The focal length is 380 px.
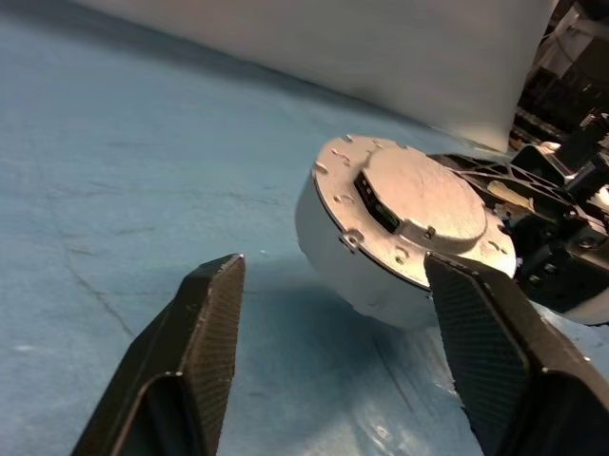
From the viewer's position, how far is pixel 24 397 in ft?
0.400

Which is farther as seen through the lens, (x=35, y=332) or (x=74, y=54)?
(x=74, y=54)

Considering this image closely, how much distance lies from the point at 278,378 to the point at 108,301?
0.082 metres

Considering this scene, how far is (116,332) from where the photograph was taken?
152 mm

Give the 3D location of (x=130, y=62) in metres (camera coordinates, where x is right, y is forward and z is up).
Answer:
(-0.173, 0.371, 0.169)

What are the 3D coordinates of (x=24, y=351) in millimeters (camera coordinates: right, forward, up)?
(-100, 132, -43)

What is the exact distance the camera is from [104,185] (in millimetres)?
217

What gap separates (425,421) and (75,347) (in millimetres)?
164

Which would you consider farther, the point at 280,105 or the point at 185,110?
the point at 280,105

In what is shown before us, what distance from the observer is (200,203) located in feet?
0.800

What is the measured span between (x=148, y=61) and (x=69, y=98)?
0.144 m

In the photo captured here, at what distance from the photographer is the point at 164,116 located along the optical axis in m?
0.318

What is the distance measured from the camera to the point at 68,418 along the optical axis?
0.123m

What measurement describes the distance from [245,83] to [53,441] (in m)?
0.441

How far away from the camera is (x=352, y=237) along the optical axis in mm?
127

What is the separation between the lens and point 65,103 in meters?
0.267

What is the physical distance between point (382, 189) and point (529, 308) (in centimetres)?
7.6

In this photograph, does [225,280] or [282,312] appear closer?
[225,280]

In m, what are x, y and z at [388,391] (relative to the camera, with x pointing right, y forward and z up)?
(0.043, 0.192, -0.083)

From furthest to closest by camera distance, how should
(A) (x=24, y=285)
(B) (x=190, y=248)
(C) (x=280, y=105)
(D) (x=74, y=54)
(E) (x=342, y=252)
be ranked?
1. (C) (x=280, y=105)
2. (D) (x=74, y=54)
3. (B) (x=190, y=248)
4. (A) (x=24, y=285)
5. (E) (x=342, y=252)

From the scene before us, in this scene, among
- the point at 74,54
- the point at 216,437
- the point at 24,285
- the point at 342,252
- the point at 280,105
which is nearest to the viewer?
the point at 216,437

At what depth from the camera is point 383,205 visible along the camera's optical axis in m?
0.132

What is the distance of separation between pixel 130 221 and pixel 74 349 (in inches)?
3.20
